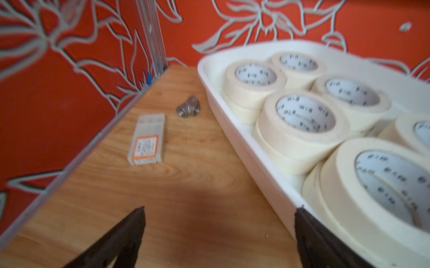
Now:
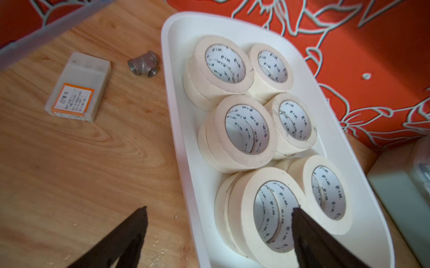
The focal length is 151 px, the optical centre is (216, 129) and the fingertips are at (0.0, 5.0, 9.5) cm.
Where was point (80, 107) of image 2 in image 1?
[151, 151]
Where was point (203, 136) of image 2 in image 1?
[261, 139]
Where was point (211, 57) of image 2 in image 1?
[239, 78]
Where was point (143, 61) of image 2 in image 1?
[188, 104]
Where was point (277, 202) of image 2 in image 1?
[388, 184]
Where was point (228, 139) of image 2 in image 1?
[289, 126]
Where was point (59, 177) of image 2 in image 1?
[146, 216]
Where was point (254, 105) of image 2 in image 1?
[299, 92]
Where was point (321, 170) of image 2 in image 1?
[424, 129]
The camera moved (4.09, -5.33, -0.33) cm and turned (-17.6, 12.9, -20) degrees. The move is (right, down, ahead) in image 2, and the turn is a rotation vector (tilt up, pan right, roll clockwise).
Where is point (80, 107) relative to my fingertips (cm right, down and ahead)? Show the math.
Match in image 1: (151, 151)
Lens distortion: small, but non-square pixels can throw off triangulation
Depth by eye ≈ 20.5 cm
Right of the camera ≈ -18.6 cm
Down from the camera ≈ -2.8 cm
Offset = (right, down, depth) − fingertips = (-18.6, -2.8, 20.5) − (0.0, 5.0, 9.5) = (-18.6, -7.8, 11.0) cm
Between the fingers? no
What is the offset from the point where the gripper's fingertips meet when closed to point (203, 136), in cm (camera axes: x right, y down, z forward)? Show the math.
Match in image 1: (261, 139)
Lens distortion: small
With the camera's turn undone = (261, 139) rotated by (17.6, -12.9, 20) degrees = (229, 102)
Shift in y = 102 − 136 = -34 px
Pixels from centre = 102 − 129 = -27 px
Depth = (focal length × move down − pixels from centre × move ahead) ÷ shift = (151 × (-5.33) − (-27) × (-0.33)) ÷ (-34) = (-804.83 − 8.91) ÷ (-34) = -813.74 ÷ (-34) = 23.9 cm
Right of the camera = (x − centre x) × depth ÷ focal length = (203 − 216) × 23.9 ÷ 151 = -2.1 cm
Down from the camera = (y − centre y) × depth ÷ focal length = (136 − 129) × 23.9 ÷ 151 = 1.1 cm
Offset = (right, down, depth) − fingertips = (-2.1, 1.1, 23.9) − (0.0, 5.0, 9.5) = (-2.1, -3.9, 14.4) cm
Between the fingers? no
